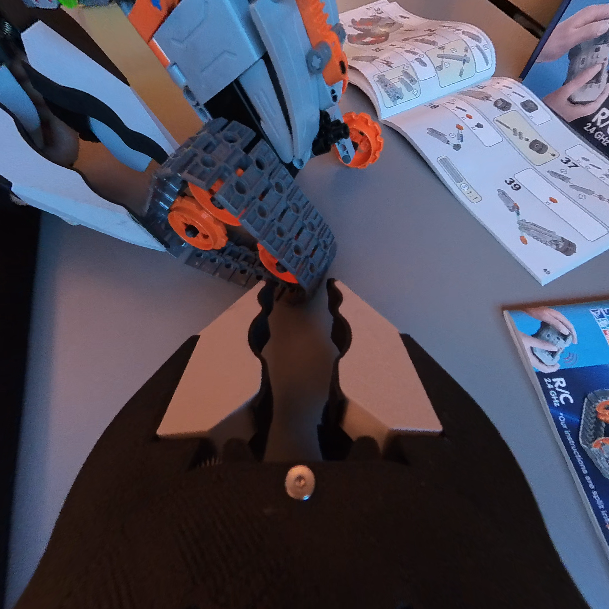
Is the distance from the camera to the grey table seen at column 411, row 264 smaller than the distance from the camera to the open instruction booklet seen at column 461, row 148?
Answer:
Yes
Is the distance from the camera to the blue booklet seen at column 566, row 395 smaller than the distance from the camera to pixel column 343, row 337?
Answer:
No
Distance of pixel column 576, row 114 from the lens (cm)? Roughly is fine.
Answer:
21 centimetres
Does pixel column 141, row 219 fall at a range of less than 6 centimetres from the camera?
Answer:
No
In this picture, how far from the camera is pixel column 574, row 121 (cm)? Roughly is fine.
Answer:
21 centimetres
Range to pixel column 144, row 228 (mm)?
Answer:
140 millimetres
